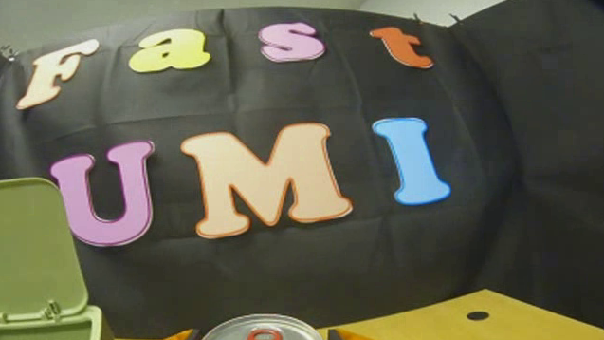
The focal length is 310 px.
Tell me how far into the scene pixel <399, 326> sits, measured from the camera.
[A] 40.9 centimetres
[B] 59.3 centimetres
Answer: [B]
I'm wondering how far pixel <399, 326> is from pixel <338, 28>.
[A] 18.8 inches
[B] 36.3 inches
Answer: [B]
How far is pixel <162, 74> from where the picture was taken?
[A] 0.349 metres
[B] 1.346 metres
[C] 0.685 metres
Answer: [C]
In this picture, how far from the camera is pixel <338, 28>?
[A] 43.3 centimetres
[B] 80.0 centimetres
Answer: [B]
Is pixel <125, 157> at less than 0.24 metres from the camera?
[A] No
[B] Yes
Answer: [A]
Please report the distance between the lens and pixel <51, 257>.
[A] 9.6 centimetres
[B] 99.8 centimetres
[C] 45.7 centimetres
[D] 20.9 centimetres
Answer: [D]
